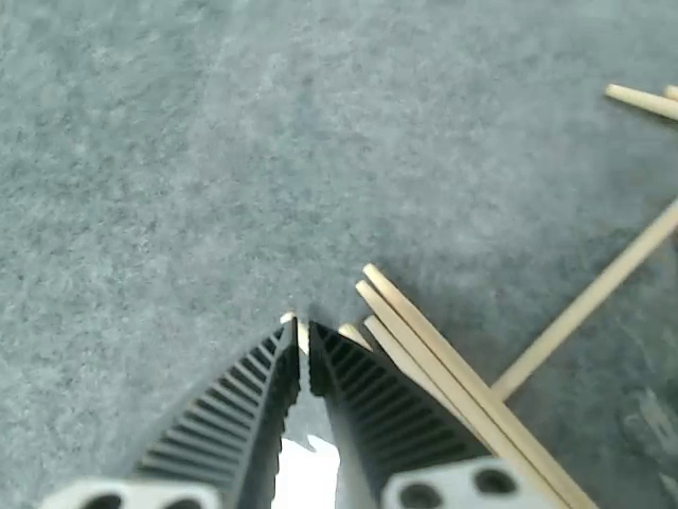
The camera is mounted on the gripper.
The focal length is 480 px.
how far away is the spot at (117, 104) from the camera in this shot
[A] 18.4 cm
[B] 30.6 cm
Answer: A
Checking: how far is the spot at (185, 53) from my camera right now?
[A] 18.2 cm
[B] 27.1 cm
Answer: A
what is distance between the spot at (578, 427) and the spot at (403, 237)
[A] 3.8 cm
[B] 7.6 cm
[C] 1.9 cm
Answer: B
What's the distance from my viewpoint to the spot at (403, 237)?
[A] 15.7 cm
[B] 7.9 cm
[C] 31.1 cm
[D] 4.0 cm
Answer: A
